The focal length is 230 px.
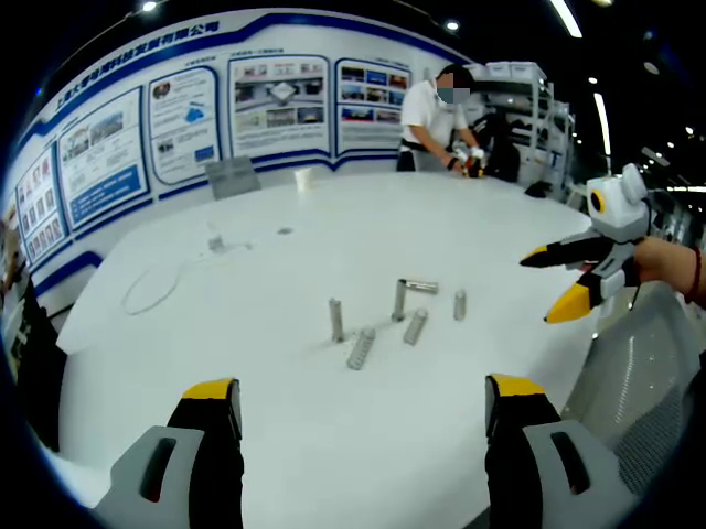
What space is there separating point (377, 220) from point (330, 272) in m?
0.26

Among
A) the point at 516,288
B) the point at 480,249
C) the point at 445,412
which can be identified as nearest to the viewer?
the point at 445,412

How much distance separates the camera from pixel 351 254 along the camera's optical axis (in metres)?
0.44

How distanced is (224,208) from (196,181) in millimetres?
1410

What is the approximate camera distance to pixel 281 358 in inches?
9.45

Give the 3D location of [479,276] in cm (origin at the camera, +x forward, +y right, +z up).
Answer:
(37.4, 21.2, -1.0)

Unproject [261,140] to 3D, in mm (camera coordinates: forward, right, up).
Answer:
(1758, -879, 1178)

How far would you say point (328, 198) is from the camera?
77.9 centimetres

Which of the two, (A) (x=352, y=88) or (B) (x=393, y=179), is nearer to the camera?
(B) (x=393, y=179)

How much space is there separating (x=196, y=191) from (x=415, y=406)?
7.524ft

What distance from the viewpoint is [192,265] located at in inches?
16.32

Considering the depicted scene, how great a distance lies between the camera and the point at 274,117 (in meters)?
1.69

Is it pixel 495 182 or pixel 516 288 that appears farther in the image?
pixel 495 182

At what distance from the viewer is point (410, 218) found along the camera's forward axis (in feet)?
1.99

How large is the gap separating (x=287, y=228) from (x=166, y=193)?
193.0 cm

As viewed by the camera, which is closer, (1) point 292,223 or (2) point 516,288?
(2) point 516,288

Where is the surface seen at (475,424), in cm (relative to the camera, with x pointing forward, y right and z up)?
(16.4, 11.0, -14.6)

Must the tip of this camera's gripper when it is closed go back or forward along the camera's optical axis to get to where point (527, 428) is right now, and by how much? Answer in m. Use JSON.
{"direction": "back", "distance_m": 0.064}

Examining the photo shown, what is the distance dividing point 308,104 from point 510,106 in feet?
9.78

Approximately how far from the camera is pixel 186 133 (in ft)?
4.42

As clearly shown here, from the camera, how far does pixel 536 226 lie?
0.62m

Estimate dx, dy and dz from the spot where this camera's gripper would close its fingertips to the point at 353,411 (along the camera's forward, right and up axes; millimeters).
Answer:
(73, -8, -73)

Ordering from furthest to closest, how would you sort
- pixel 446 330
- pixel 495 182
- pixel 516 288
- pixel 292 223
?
1. pixel 495 182
2. pixel 292 223
3. pixel 516 288
4. pixel 446 330

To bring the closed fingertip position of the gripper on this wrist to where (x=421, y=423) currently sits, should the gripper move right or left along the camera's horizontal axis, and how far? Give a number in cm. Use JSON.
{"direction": "right", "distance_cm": 5.4}

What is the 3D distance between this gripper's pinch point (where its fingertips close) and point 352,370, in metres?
0.12

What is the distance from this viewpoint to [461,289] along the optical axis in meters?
0.34

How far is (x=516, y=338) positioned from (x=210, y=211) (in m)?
1.00
